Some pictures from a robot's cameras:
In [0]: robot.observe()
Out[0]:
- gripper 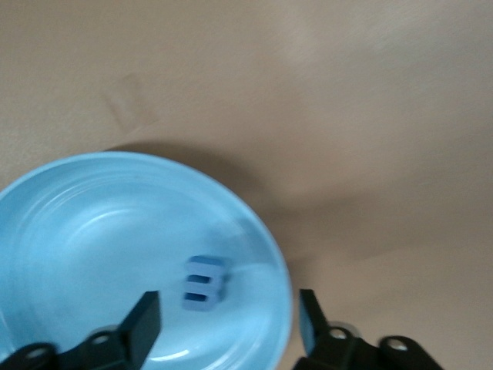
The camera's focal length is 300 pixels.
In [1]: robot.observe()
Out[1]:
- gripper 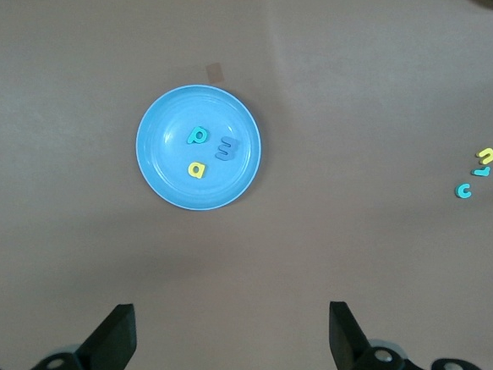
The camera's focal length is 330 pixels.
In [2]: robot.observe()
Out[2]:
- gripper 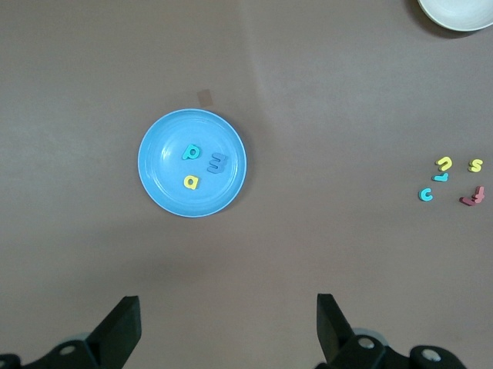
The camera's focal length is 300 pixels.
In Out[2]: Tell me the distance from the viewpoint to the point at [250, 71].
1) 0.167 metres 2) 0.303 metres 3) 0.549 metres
3) 0.549 metres
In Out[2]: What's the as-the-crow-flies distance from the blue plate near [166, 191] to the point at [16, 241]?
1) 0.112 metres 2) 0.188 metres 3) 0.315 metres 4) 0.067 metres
3) 0.315 metres
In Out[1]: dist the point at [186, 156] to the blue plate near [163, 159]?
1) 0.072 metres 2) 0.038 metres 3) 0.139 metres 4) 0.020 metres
2) 0.038 metres
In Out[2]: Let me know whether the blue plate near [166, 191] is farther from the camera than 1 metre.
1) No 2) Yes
1) No
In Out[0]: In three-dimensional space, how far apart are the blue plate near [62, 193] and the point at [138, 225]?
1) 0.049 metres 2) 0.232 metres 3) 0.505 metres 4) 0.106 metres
1) 0.049 metres
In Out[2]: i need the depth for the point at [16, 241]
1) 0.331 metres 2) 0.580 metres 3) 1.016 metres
2) 0.580 metres
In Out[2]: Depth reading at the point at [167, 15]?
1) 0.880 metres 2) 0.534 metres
2) 0.534 metres
